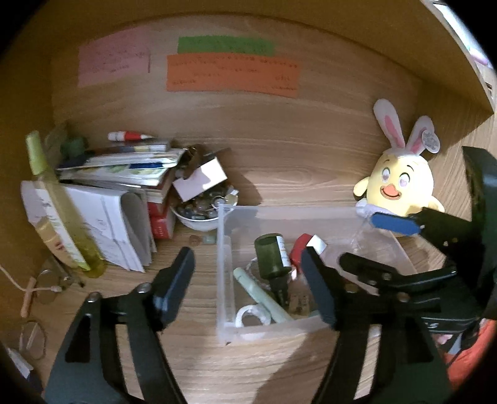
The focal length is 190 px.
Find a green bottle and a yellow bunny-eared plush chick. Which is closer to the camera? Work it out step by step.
Green bottle: pixel (273, 261), depth ≈ 21.7 cm
Yellow bunny-eared plush chick: pixel (399, 183), depth ≈ 26.5 cm
Compare the depths: 21.7 < 26.5
Closer: green bottle
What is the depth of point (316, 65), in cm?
23.8
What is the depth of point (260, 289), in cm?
21.1
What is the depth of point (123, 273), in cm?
22.0
